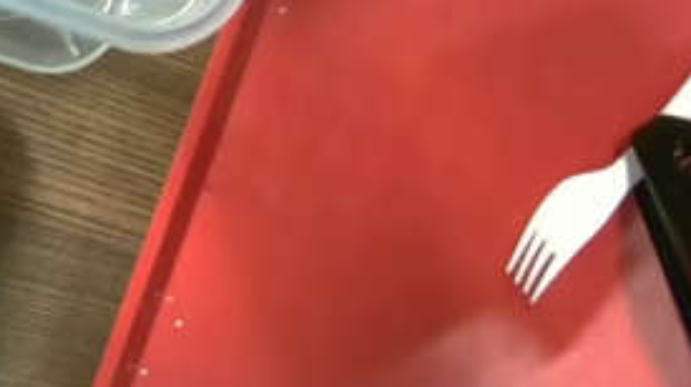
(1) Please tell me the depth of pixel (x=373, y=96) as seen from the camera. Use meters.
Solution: Around 0.280 meters.
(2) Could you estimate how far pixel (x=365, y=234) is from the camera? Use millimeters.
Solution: Around 285 millimeters.
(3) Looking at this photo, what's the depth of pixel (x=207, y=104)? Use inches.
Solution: Around 10.0 inches.
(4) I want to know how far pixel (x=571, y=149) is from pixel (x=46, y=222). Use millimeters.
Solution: Around 190 millimeters.
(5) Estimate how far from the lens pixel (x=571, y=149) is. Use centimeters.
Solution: Around 31.5 centimeters.
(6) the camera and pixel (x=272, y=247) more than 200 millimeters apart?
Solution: Yes.
